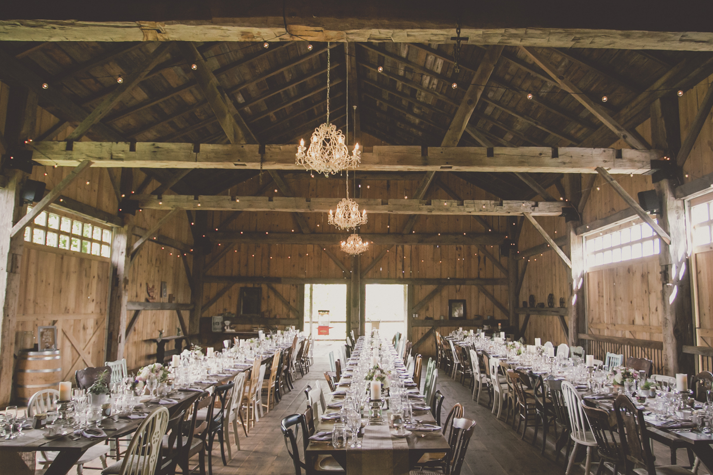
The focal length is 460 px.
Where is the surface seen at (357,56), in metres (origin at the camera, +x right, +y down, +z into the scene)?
(0.05, -4.18, 10.98)

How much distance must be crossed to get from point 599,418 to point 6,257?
8.38 metres

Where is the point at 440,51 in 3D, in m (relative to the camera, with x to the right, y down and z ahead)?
(1.62, -3.52, 8.88)

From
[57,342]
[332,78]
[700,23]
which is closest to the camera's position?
[700,23]

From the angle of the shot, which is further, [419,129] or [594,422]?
[419,129]

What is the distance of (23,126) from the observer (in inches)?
304

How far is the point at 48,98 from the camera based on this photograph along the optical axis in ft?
25.7

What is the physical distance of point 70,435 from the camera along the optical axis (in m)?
3.39

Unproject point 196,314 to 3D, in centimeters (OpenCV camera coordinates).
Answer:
(-519, 255, 1517)

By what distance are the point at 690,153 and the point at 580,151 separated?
158 centimetres

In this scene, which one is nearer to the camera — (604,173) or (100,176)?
(604,173)

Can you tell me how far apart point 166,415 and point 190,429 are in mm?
764

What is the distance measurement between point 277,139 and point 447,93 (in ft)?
19.1

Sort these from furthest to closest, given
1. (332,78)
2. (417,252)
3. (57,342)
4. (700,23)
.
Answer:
(417,252), (332,78), (57,342), (700,23)

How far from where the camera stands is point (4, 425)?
11.0ft

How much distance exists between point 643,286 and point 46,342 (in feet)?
35.0

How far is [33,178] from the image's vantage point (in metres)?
8.17

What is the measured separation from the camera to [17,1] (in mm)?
4132

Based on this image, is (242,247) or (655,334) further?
(242,247)

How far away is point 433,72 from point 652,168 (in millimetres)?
4640

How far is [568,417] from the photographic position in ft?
14.4

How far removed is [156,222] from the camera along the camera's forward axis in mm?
12401

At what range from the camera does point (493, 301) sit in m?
15.0
